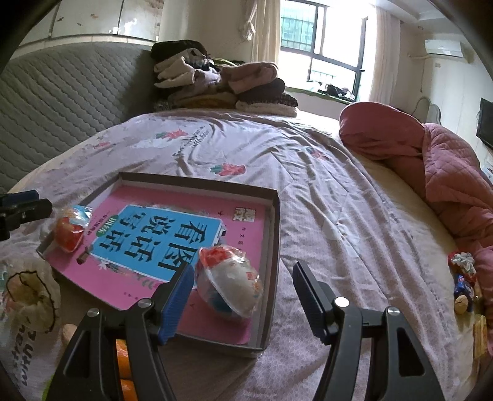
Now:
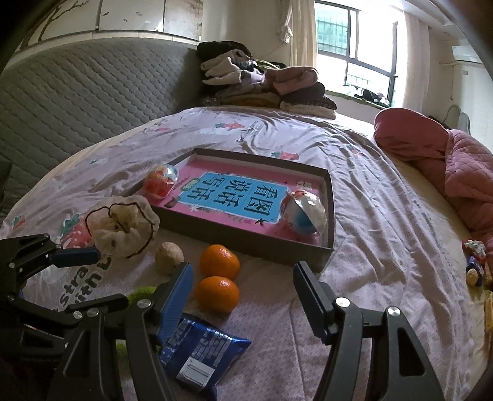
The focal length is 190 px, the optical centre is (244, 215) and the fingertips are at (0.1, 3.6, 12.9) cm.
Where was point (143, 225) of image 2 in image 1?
[47, 300]
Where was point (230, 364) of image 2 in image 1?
out of view
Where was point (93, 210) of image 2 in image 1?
[10, 275]
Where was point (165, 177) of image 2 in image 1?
[71, 225]
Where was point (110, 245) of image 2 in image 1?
[26, 320]
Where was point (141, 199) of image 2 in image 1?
[44, 264]
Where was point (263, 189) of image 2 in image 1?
[188, 229]
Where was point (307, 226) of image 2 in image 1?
[226, 312]
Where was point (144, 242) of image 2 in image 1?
[51, 321]
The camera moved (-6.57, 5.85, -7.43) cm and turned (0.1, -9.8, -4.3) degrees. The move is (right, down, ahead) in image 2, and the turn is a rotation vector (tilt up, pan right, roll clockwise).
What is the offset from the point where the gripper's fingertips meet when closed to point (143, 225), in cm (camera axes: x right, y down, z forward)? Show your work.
In image 1: (47, 300)
Lens distortion: too large to triangulate
Depth by eye: about 19.8 cm
Right of the camera: about -11.8 cm
Down from the camera: about 1.2 cm
Offset = (right, down, depth) - fingertips = (-11.8, 1.2, 19.8) - (0.1, 3.6, 12.9) = (-11.9, -2.4, 6.9) cm
Between the fingers? no
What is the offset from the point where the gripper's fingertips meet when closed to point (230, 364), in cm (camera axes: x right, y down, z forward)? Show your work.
In image 1: out of view, so can't triangulate
Depth by eye: about 11.2 cm
Right of the camera: about -1.1 cm
Down from the camera: about 11.4 cm
Offset = (right, down, depth) - fingertips = (-1.1, 11.4, 11.2) - (0.1, 3.6, 12.9) = (-1.2, 7.8, -1.7) cm
Between the fingers? no
